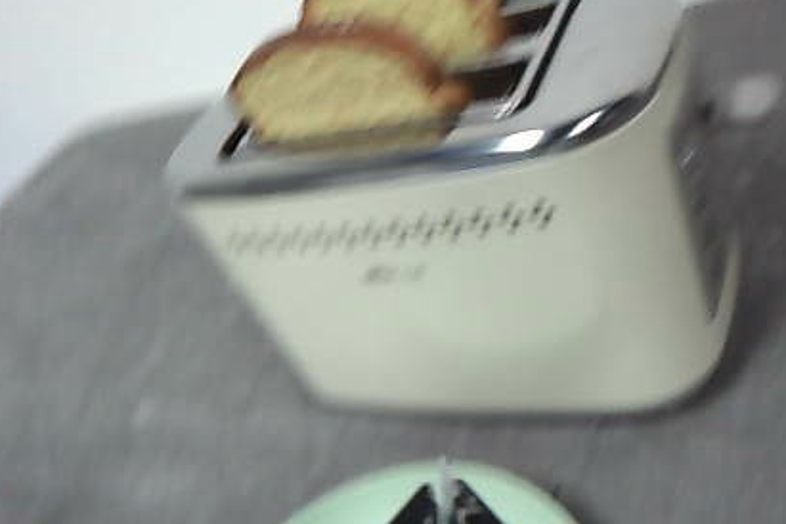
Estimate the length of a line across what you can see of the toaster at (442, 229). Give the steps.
Real size ≈ 22.7 cm
Endpoints: (230, 276), (691, 174)
Size in pixels = √((691 − 230)² + (276 − 174)²) = 472 px
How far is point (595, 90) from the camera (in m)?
0.327
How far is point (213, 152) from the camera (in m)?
0.414
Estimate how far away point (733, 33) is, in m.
0.677
